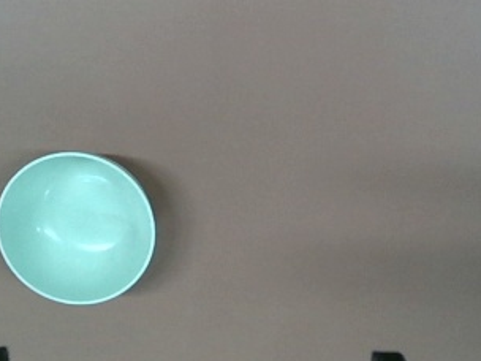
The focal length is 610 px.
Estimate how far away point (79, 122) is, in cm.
54.9
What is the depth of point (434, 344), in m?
0.583
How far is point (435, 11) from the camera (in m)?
0.522
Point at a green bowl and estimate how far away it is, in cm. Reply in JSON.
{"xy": [76, 222], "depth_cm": 56.2}
